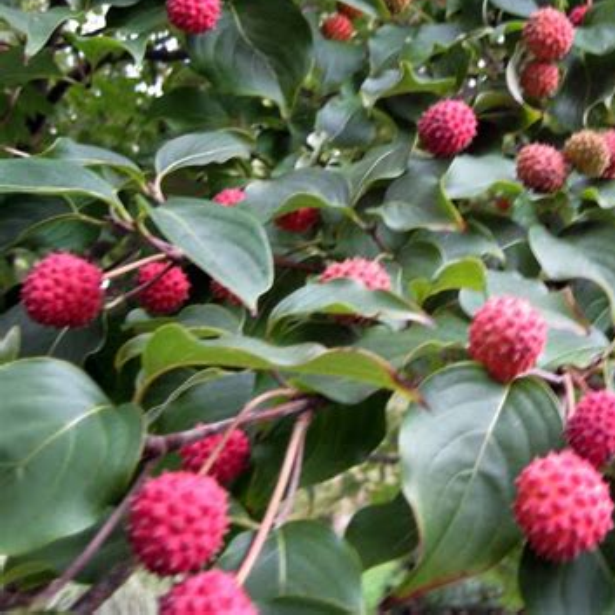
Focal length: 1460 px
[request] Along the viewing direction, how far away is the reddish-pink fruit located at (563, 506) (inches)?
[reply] Estimated at 12.4 in.
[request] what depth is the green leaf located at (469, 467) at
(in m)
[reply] Roughly 0.331 m from the viewpoint.
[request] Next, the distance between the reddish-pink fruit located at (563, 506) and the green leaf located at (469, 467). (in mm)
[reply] Estimated: 27 mm.
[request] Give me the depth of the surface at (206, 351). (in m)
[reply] It's 0.328 m away.
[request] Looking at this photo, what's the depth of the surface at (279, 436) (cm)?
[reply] 37.1 cm.
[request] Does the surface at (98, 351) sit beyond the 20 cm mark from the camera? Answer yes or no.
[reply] yes
